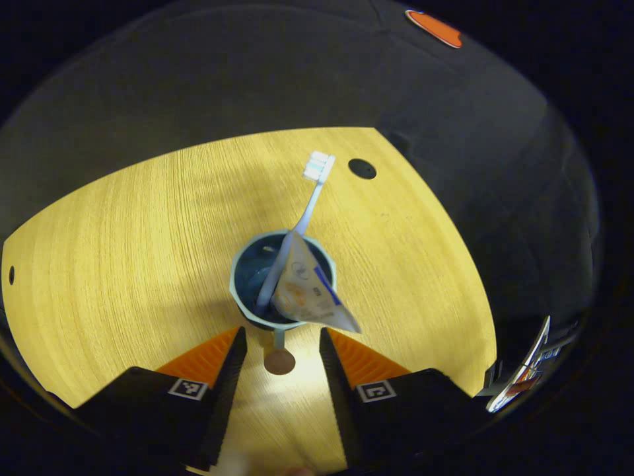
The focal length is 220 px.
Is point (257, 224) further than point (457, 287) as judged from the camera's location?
No

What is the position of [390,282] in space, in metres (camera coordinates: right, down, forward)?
(0.124, 0.082, 0.333)

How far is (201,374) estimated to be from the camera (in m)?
0.069

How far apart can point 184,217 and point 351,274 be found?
0.947 ft

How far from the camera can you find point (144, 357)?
0.188 metres

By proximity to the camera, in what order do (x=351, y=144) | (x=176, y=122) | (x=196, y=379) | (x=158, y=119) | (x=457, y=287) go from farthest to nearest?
(x=351, y=144) → (x=457, y=287) → (x=176, y=122) → (x=158, y=119) → (x=196, y=379)

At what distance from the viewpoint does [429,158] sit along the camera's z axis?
543 millimetres

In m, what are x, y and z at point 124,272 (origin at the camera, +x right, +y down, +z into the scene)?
(-0.306, 0.063, 0.234)

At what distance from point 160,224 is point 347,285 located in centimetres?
32.5

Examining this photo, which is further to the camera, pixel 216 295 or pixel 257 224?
pixel 257 224

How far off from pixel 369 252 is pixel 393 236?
0.066 m

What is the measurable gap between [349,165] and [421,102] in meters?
0.286

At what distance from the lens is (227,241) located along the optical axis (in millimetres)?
302

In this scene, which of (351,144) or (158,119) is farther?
(351,144)

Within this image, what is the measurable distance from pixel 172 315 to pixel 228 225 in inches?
7.09

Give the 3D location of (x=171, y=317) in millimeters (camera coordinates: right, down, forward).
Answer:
(-203, 130, 232)

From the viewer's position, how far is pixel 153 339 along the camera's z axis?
207 mm

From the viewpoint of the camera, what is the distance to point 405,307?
32.1 centimetres

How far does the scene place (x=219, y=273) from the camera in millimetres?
279

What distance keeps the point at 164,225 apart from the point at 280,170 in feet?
0.778

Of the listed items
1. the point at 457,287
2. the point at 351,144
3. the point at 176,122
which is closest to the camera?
the point at 176,122

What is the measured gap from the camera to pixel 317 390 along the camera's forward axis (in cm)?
23.5

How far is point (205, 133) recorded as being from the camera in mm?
361
